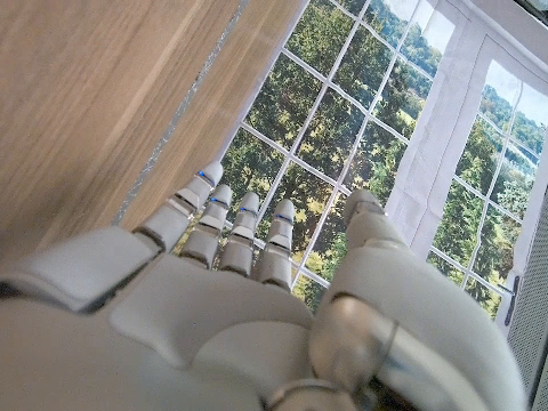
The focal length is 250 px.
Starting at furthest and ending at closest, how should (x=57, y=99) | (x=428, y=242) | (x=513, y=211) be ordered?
(x=513, y=211), (x=428, y=242), (x=57, y=99)

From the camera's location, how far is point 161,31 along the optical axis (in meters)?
0.193

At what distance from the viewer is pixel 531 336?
123.2 centimetres

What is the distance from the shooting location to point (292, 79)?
611mm

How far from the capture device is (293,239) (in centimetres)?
56.3

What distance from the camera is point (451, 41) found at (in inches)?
30.27

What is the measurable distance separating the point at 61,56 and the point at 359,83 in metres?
0.652

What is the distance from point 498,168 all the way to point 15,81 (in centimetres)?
95.5

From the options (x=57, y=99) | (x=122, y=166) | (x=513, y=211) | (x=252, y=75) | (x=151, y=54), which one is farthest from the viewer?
(x=513, y=211)

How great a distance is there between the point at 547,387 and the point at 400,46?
4.965 ft

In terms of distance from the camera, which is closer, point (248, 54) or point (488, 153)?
point (248, 54)

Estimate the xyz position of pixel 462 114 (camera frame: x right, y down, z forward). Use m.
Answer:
(0.507, -0.225, 0.736)

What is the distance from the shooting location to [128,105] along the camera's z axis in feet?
0.640

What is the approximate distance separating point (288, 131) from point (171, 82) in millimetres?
378

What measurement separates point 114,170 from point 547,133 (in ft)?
3.639

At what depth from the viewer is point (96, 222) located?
226 mm

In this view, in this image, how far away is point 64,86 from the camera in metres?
0.135

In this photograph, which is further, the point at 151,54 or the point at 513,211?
the point at 513,211

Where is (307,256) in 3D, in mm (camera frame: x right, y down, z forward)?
(72, 105, 565)

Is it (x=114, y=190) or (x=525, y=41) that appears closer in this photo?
(x=114, y=190)

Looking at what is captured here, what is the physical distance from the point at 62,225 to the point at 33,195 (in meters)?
0.043

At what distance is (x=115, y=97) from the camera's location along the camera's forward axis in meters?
0.177

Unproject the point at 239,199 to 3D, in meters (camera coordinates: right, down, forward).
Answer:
(-0.078, -0.012, 0.549)
